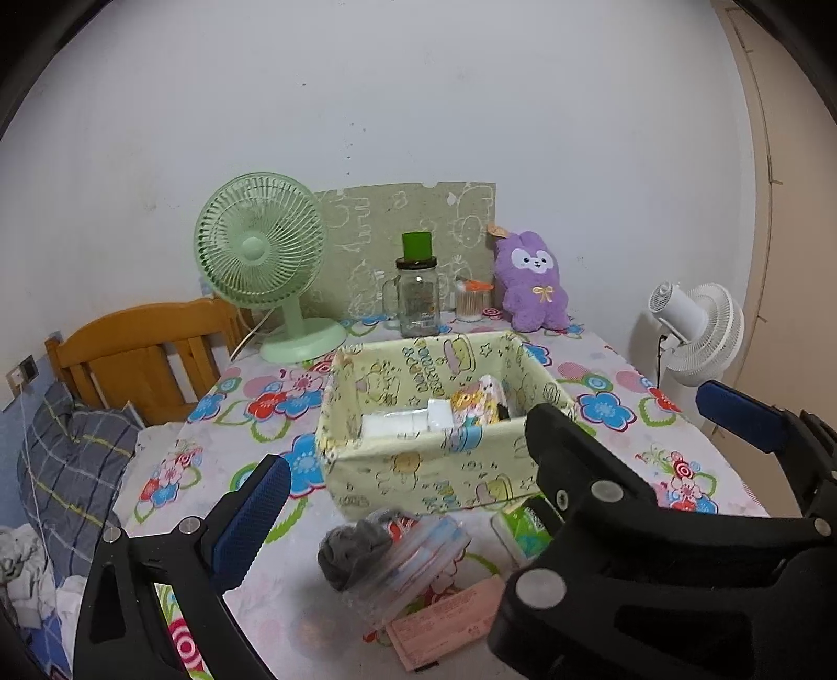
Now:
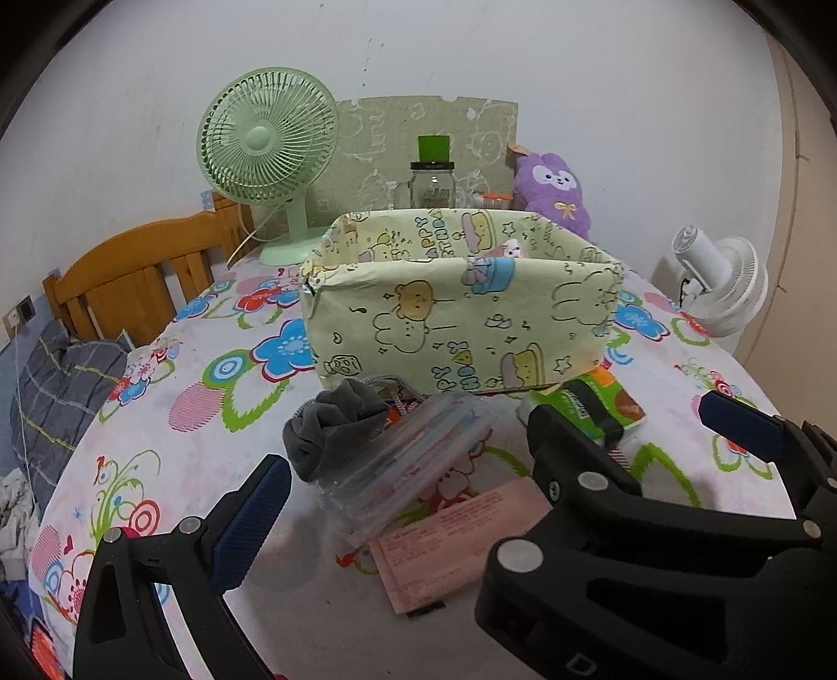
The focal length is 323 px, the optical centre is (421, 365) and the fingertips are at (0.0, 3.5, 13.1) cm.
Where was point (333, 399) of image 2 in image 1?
[353, 537]
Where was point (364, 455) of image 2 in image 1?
[377, 569]
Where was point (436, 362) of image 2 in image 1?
[425, 495]
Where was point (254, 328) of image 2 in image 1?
[269, 442]
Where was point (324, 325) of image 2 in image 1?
[339, 479]
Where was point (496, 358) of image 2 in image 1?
[472, 487]
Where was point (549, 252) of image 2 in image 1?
[520, 377]
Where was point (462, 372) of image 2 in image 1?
[446, 499]
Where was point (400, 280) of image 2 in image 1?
[395, 452]
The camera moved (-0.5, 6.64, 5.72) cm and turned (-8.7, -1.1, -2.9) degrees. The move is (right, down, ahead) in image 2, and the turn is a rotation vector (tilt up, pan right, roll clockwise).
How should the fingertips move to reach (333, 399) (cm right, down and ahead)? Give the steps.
Match in image 1: (353, 537)
Lens distortion: too large to triangulate
Estimated depth ≈ 14.9 cm
Right of the camera = (x − centre x) × depth ÷ focal length = (333 − 421) × 14.9 ÷ 323 = -4.1 cm
Down from the camera = (y − centre y) × depth ÷ focal length = (399 − 365) × 14.9 ÷ 323 = 1.6 cm
From the fingertips = (right, down, depth) − fingertips = (-4.1, 1.6, 14.9) − (0.0, 3.5, 13.1) = (-4.1, -1.9, 1.8) cm
Would closing now pinch that exact spot? no
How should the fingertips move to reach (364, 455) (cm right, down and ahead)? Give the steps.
Match in image 1: (377, 569)
Lens distortion: too large to triangulate
Estimated depth ≈ 15.5 cm
Right of the camera ≈ -2.8 cm
Down from the camera ≈ 4.5 cm
From the fingertips = (right, down, depth) − fingertips = (-2.8, 4.5, 15.5) − (0.0, 3.5, 13.1) = (-2.8, 1.0, 2.4) cm
Would closing now pinch that exact spot? no
